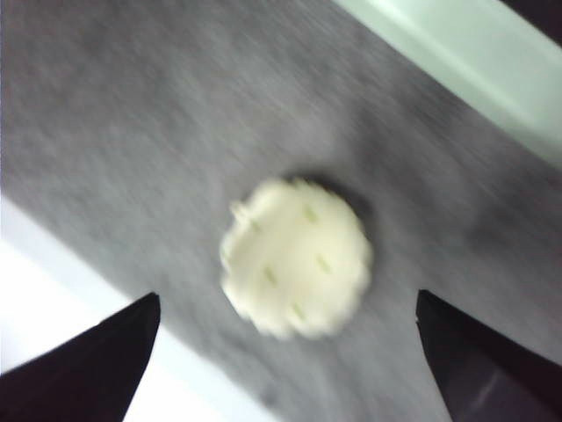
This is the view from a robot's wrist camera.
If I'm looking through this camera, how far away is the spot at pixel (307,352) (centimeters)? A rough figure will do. 17cm
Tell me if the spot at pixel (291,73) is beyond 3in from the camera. yes
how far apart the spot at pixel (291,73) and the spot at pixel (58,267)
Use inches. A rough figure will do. 5in
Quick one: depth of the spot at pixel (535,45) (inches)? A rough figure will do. 4in
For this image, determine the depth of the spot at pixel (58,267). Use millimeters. 183mm
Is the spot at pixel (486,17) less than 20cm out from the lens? yes
